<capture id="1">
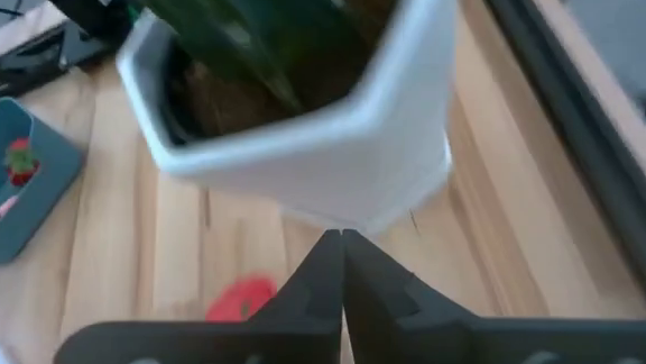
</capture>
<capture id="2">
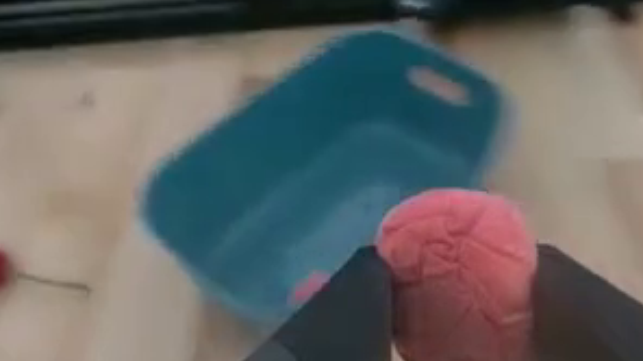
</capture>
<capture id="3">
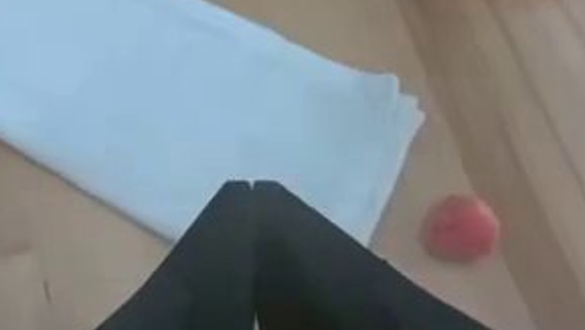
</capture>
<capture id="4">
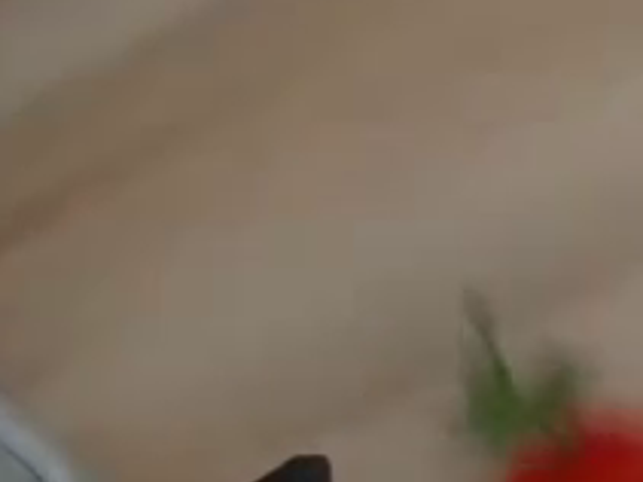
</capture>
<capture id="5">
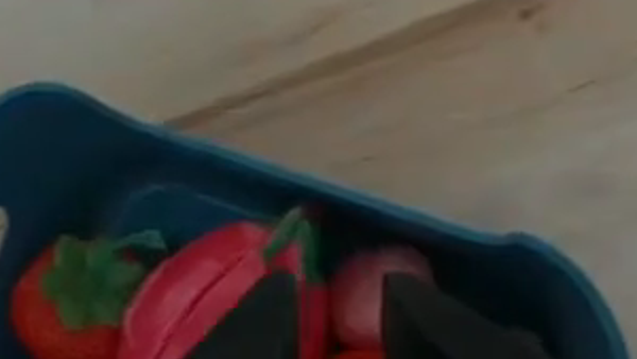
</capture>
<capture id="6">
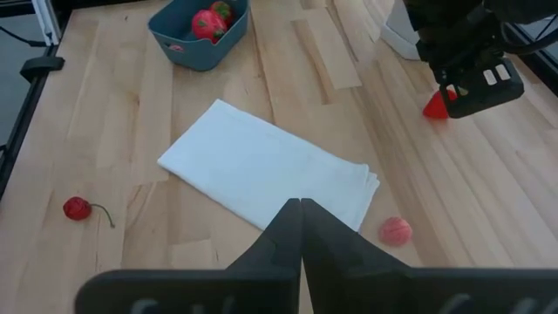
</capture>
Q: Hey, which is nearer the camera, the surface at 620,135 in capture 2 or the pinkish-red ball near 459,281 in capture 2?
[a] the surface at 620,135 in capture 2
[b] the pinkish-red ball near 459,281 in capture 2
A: b
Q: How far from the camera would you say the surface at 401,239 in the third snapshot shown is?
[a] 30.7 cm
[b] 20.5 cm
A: a
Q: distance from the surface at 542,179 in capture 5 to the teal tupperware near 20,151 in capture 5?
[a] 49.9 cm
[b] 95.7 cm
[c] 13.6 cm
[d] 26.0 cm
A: c
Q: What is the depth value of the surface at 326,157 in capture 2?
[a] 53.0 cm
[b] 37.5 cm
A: b
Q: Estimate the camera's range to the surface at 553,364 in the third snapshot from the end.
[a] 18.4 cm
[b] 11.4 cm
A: a
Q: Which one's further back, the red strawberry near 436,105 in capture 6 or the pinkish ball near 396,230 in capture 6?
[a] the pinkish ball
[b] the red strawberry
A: b
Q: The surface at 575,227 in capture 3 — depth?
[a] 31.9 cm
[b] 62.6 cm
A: a
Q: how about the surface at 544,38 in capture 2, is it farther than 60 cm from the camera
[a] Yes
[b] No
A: b
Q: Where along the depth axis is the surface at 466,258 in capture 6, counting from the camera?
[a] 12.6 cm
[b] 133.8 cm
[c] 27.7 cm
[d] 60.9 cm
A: c
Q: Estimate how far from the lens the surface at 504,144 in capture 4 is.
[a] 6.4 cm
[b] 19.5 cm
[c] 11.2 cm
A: b
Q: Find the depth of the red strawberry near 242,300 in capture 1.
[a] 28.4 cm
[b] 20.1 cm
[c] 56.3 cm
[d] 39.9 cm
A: b
